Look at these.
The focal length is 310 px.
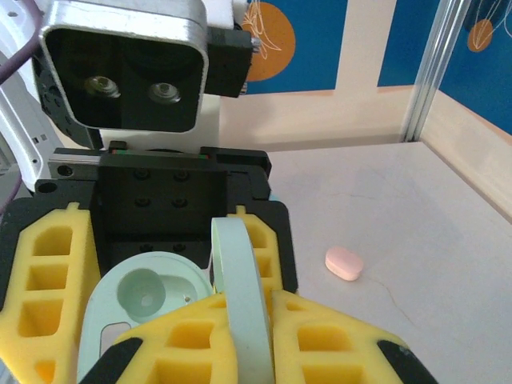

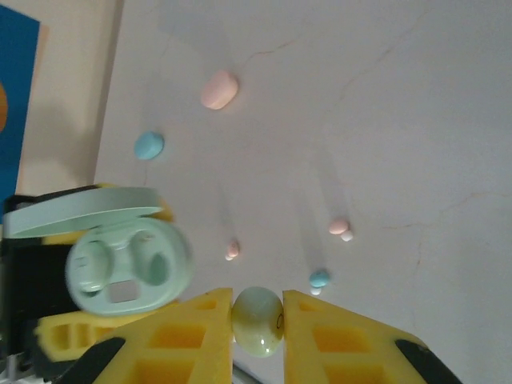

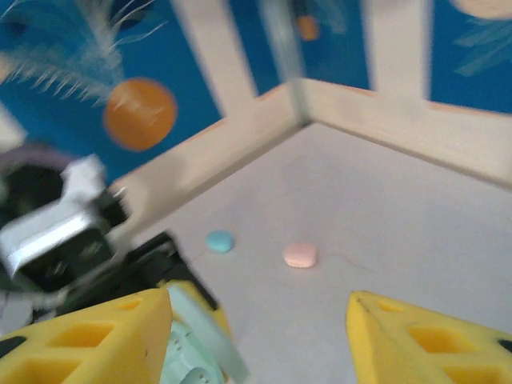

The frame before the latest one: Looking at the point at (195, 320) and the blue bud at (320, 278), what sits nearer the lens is the point at (195, 320).
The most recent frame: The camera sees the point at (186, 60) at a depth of 738 millimetres.
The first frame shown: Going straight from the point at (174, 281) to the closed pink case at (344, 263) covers 419 millimetres.
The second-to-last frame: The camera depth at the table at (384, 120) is 319 millimetres.
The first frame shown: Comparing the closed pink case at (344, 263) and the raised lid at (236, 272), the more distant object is the closed pink case.
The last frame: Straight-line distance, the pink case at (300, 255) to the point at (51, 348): 505 millimetres.
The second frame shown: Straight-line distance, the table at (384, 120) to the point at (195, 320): 306 millimetres.
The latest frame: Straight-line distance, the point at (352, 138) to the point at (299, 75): 243 millimetres.
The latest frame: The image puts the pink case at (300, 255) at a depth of 544 millimetres.
